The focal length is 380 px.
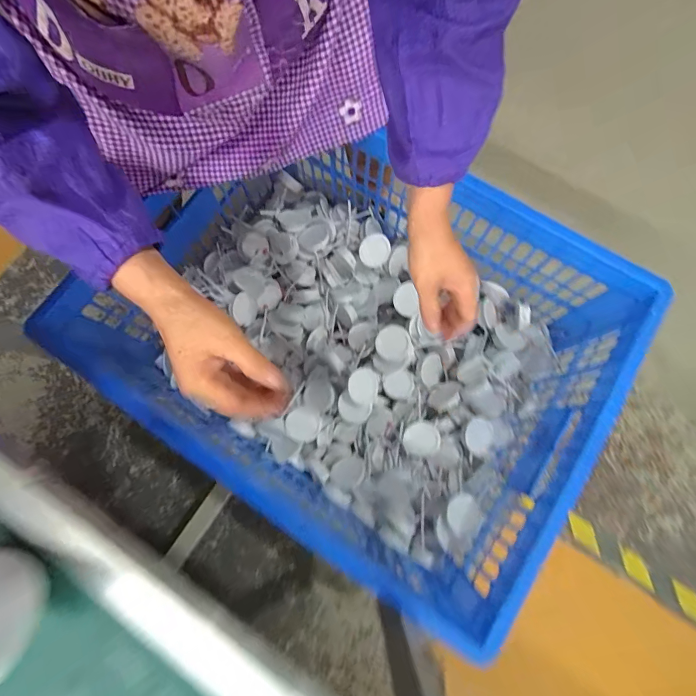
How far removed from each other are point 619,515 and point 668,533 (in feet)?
0.360

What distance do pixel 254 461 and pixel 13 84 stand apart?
1.887 ft

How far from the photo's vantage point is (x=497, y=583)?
0.536 meters

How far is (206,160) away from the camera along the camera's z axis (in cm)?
62.5

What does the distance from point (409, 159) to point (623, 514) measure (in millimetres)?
1013

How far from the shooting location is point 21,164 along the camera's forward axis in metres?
0.260

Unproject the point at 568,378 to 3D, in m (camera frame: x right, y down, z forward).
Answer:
(0.423, 0.059, 0.722)

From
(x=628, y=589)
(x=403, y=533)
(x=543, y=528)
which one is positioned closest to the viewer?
(x=543, y=528)

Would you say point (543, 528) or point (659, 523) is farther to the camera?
point (659, 523)

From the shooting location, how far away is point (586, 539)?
864 mm

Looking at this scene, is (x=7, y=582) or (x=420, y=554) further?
(x=420, y=554)

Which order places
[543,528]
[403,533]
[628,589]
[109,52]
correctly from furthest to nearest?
[628,589], [403,533], [543,528], [109,52]

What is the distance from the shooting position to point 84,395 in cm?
101.0

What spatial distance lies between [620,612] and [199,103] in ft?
4.174

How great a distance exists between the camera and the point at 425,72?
0.991ft

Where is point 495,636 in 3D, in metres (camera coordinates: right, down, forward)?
(0.190, 0.371, 0.485)

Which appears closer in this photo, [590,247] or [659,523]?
[590,247]

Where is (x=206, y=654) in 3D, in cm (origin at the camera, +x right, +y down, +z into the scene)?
(-7.3, 15.7, 19.3)

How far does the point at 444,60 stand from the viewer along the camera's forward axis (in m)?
0.291

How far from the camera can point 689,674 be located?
31.29 inches

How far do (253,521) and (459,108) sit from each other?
2.945ft

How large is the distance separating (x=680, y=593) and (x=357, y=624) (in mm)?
736

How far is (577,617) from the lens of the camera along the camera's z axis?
0.861 metres
